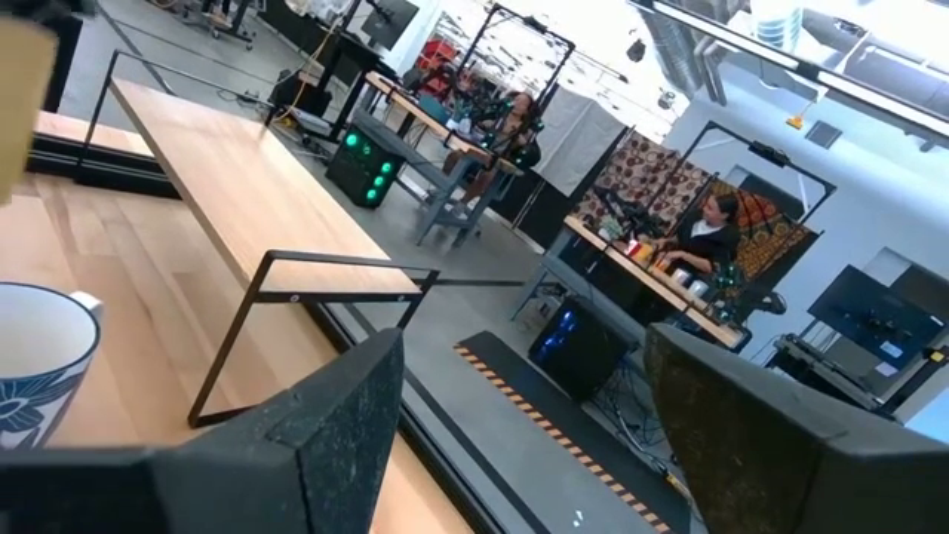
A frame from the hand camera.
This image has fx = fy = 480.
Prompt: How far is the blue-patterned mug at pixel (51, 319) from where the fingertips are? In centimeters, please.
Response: 33.4

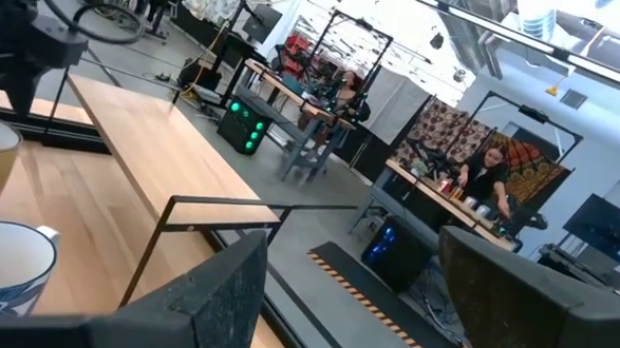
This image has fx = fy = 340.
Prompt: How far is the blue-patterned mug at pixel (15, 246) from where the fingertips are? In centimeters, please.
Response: 34.3

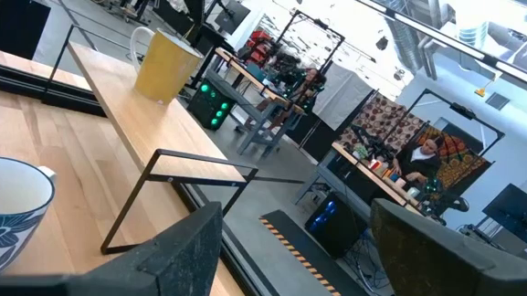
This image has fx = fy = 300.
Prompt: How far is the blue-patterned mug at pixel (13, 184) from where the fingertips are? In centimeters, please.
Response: 32.2

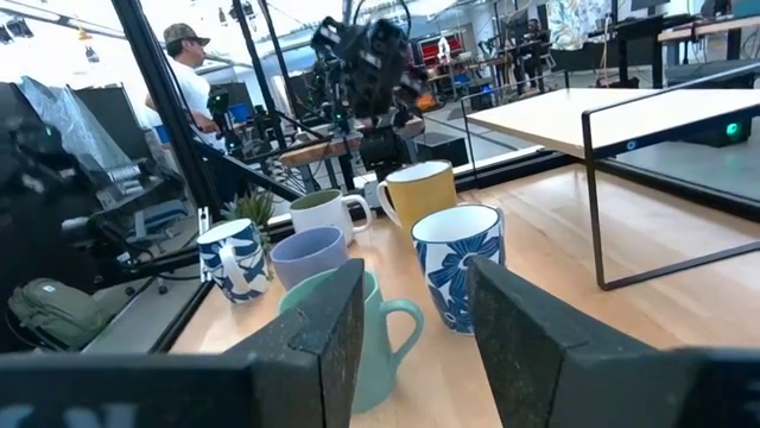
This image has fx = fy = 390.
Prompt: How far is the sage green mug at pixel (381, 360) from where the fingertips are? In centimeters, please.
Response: 23.3

